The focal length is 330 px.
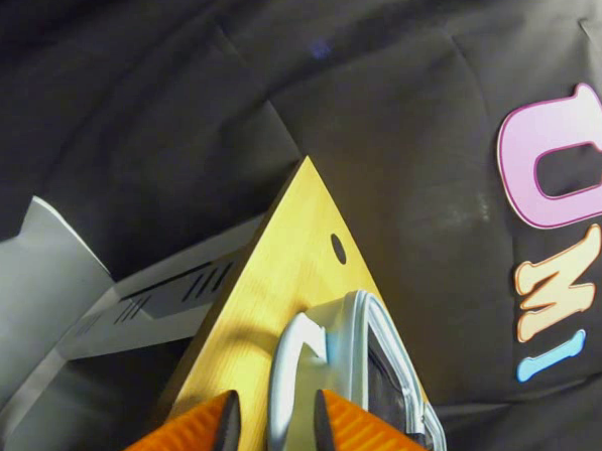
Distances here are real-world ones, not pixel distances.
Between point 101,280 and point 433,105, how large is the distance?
0.922 m

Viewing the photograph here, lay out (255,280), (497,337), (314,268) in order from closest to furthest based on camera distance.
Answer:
(255,280) < (314,268) < (497,337)

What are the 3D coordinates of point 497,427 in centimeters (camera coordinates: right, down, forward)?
(69.1, 74.1, 73.4)

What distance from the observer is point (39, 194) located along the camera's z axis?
65.2 cm

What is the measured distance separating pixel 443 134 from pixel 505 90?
149mm

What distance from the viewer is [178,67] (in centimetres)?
47.1

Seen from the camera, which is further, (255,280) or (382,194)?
(382,194)

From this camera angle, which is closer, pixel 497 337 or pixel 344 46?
pixel 344 46

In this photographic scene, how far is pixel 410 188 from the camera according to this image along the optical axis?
20.69 inches

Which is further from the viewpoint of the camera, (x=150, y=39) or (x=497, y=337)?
(x=497, y=337)

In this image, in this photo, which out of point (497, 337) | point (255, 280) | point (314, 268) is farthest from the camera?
point (497, 337)

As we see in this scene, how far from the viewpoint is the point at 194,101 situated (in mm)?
502

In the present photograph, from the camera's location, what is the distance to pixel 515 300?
594mm

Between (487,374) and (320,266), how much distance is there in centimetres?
76.7

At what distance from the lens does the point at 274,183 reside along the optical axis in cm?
56.3

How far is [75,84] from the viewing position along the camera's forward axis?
0.408m

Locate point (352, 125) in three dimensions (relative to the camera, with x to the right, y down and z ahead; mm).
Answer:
(83, -183, 491)

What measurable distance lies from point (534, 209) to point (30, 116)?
93.1 cm

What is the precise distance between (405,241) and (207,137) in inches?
16.38

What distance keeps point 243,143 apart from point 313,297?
35.1 cm

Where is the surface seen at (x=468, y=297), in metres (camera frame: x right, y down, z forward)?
(0.363, 0.165, 0.612)

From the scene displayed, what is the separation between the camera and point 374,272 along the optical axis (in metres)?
0.621

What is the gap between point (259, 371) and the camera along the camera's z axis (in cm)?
17.8
